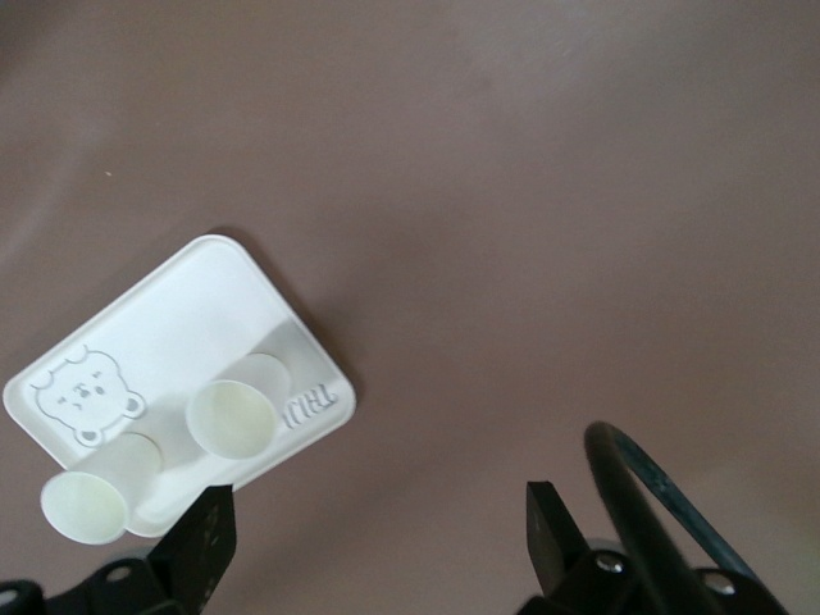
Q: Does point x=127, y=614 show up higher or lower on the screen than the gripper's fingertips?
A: lower
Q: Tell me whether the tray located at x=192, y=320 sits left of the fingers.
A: yes
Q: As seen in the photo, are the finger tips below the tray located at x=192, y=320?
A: yes
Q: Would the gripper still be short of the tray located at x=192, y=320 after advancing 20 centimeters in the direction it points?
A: yes
